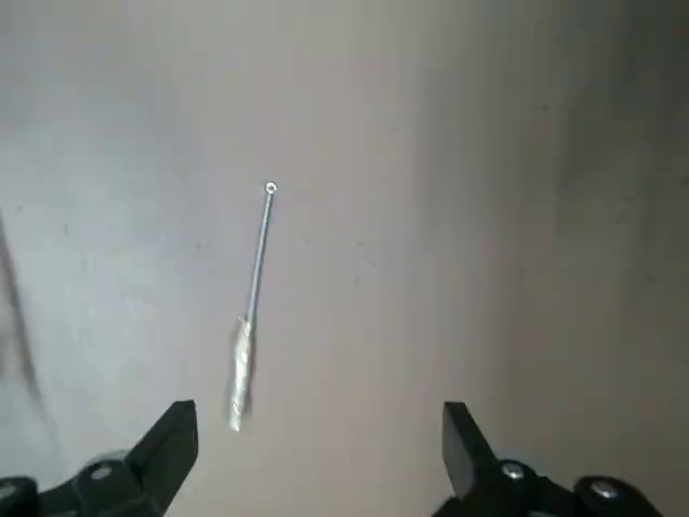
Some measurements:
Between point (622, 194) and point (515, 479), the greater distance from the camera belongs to point (622, 194).
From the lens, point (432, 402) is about 33.7 cm away.
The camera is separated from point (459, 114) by 28.0 cm.
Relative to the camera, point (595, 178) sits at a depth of 29.4 cm.
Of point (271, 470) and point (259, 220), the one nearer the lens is point (259, 220).
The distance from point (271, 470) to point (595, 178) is 34.0 cm.
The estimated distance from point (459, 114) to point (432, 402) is 22.1 cm.
